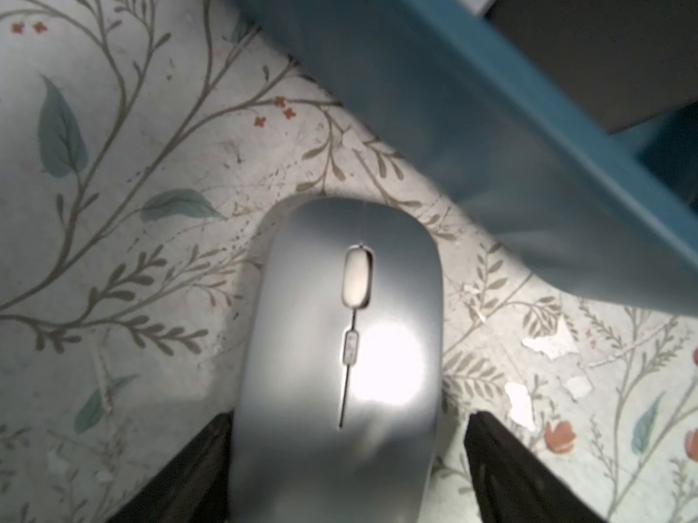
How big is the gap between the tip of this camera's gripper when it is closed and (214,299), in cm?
6.0

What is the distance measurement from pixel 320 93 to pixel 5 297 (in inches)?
4.74

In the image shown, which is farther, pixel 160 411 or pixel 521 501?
pixel 160 411

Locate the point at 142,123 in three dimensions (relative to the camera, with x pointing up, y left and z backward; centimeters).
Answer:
(4.4, 7.0, -10.0)

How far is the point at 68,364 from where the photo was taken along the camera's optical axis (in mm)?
94

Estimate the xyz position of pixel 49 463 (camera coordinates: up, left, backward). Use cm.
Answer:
(-5.9, 9.4, -9.3)

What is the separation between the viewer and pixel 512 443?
77 millimetres

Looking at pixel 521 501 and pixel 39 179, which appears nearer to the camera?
pixel 521 501

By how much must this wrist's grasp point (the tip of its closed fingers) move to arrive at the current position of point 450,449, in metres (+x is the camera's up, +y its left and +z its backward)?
(-0.013, -0.036, -0.009)

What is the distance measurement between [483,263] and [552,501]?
0.219 feet

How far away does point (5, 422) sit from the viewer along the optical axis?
0.092 m

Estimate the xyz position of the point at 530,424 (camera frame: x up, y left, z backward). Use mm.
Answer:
(-56, -67, -108)

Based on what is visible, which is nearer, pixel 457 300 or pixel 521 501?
pixel 521 501

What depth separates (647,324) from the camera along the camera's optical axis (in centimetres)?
11.4

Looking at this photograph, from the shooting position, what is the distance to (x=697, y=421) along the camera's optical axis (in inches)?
4.48

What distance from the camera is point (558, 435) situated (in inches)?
4.27

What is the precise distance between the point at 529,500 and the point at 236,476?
0.068 meters

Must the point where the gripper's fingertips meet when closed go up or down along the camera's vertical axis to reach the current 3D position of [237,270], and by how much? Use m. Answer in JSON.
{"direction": "up", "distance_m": 0.047}

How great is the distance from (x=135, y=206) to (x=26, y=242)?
0.113 feet

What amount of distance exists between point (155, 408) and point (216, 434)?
0.028 metres

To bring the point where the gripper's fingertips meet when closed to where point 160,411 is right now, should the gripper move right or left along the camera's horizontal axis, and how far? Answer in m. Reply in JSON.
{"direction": "left", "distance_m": 0.062}

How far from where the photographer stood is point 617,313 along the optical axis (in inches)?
4.43

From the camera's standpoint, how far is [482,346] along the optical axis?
10.7 cm

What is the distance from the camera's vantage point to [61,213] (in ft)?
0.316

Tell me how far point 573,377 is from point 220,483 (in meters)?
0.125
